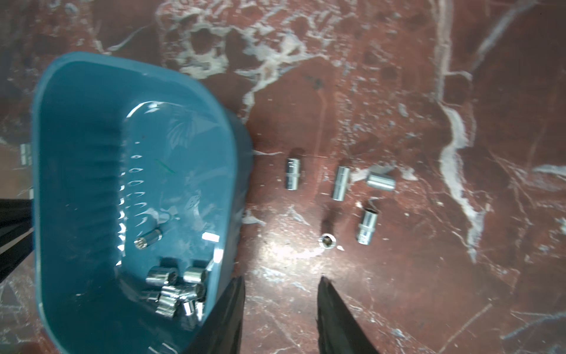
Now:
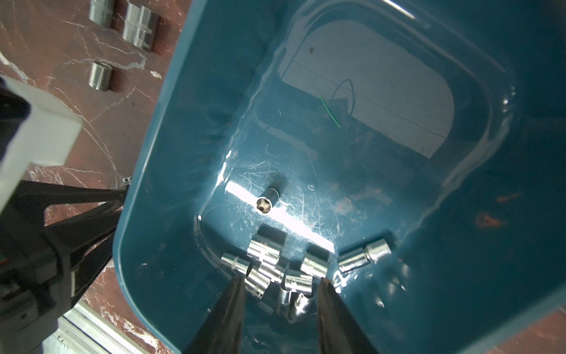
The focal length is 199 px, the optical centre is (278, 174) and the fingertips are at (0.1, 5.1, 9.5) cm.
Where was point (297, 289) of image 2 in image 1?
[188, 297]
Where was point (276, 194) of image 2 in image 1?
[158, 232]
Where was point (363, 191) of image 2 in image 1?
[204, 209]
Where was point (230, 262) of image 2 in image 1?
[146, 295]
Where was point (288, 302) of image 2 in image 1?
[190, 312]
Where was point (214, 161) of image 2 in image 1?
[113, 224]
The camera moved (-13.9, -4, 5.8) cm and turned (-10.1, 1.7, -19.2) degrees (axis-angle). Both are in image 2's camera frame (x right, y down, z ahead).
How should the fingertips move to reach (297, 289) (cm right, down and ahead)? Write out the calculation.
In image 1: (188, 297)
Lens distortion: small
Corrected for the turn = (188, 297) rotated by (10.1, -1.7, 19.2) degrees = (160, 221)
Disparity in x = 160 - 297 = -137 px
Pixels from centre = 160 - 278 = -118 px
Depth = (focal length * move right - pixels from centre * move ahead) / disparity = (199 * (-13.9) - (-118) * 5.8) / (-137) = (-2766.1 - (-684.4)) / (-137) = -2081.7 / (-137) = 15.2 cm
Right of the camera ≈ 1.5 cm
Down from the camera ≈ 8.2 cm
Offset = (right, down, depth) - fingertips = (1.5, 8.2, 15.2) - (0.1, 5.1, 9.5) = (1.4, 3.1, 5.7) cm
Between the fingers? no
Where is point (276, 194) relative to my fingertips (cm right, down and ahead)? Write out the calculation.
In image 1: (158, 232)
Lens distortion: small
Corrected for the turn = (158, 232) rotated by (10.1, -1.7, 19.2) degrees = (145, 154)
Disparity in x = 145 - 276 = -131 px
Pixels from centre = 145 - 278 = -133 px
Depth = (focal length * move right - pixels from centre * move ahead) / disparity = (199 * (-13.9) - (-133) * 5.8) / (-131) = (-2766.1 - (-771.4)) / (-131) = -1994.7 / (-131) = 15.2 cm
Right of the camera = (x - centre x) * depth / focal length = (276 - 278) * 15.2 / 199 = -0.2 cm
Down from the camera = (y - centre y) * depth / focal length = (194 - 174) * 15.2 / 199 = 1.5 cm
Offset = (right, down, depth) - fingertips = (-0.2, 1.5, 15.2) - (0.1, 5.1, 9.5) = (-0.3, -3.6, 5.7) cm
Between the fingers? no
